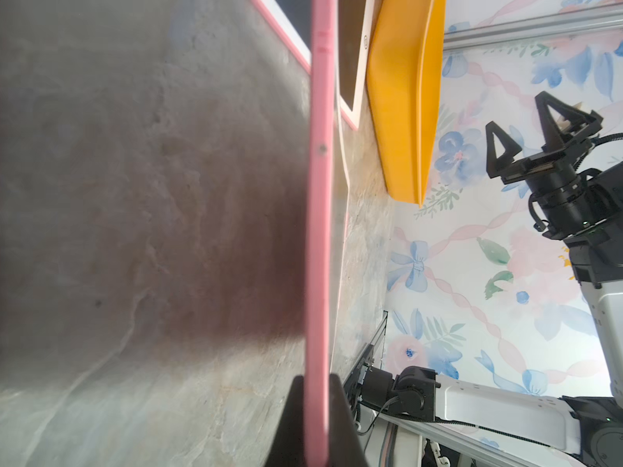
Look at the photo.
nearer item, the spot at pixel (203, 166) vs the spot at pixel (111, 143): the spot at pixel (111, 143)
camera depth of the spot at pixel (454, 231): 738 mm
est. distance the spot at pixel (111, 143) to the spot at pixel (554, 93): 903 mm
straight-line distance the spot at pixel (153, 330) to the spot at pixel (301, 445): 94 mm
